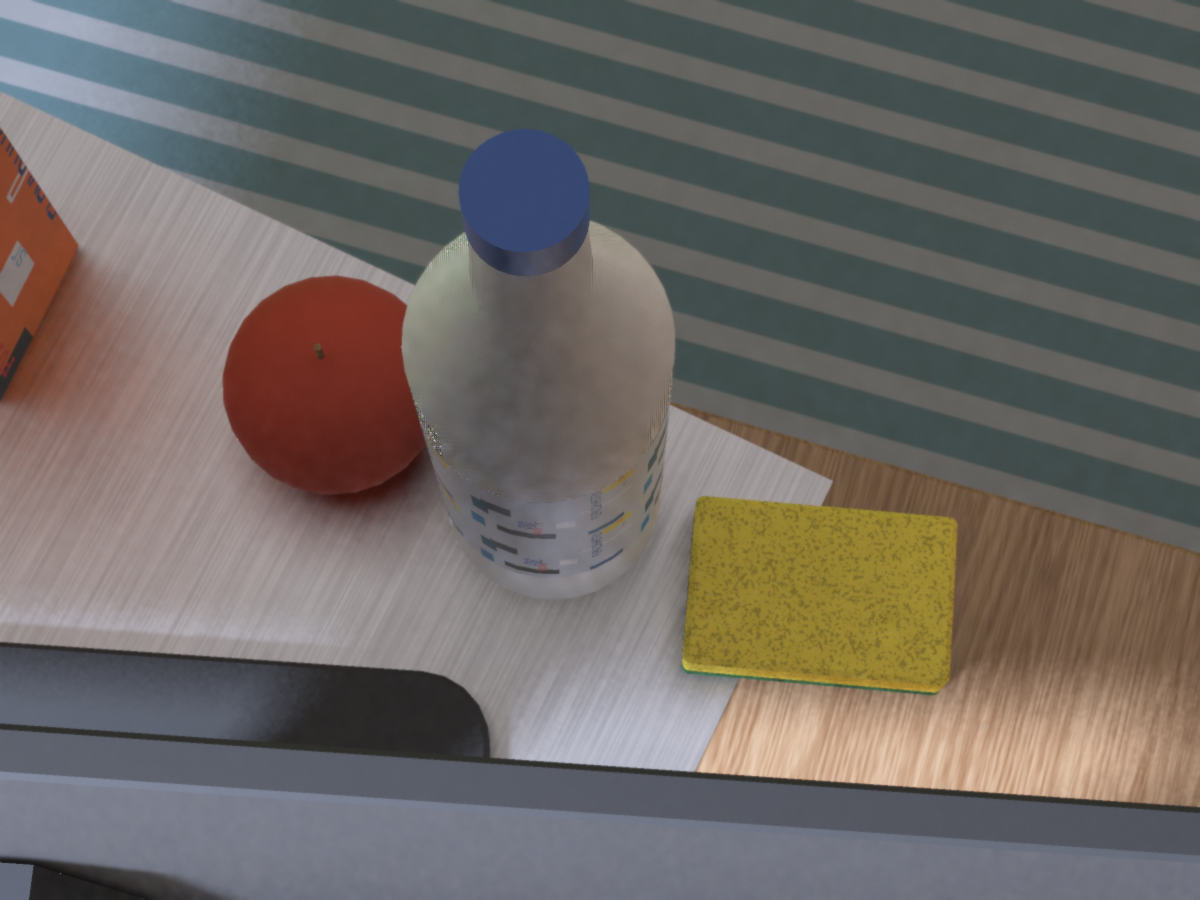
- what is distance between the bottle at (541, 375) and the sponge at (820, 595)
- The distance is about 9 inches.
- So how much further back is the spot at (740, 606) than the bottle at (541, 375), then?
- That's about 7 inches.
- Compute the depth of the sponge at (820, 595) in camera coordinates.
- I'd estimate 31 inches.
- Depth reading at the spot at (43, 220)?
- Estimated at 31 inches.
